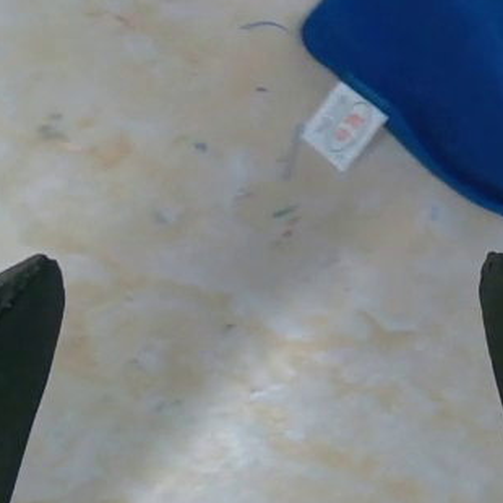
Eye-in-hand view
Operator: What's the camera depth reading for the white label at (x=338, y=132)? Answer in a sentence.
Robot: I'd say 12 inches.
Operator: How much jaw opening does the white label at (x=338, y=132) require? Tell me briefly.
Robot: Maybe 1 inch.
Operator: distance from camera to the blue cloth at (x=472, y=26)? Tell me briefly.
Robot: 11 inches or so.
